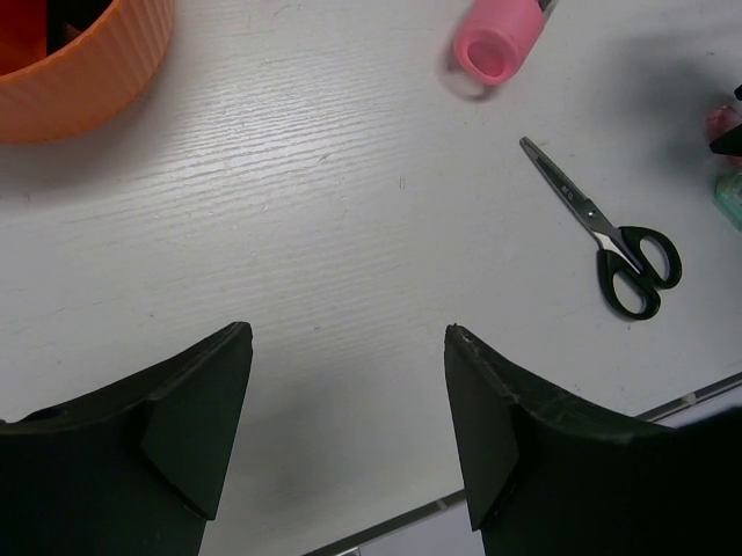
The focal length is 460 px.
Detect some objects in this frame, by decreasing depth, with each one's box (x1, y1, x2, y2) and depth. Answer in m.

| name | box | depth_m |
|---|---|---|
| green translucent plastic object | [715, 173, 742, 231] | 0.335 |
| black object | [597, 226, 682, 320] | 0.321 |
| black-handled scissors | [521, 138, 682, 320] | 0.317 |
| black object | [710, 86, 742, 156] | 0.313 |
| pink plastic cup | [453, 0, 546, 86] | 0.245 |
| orange plastic bowl | [0, 0, 175, 142] | 0.165 |

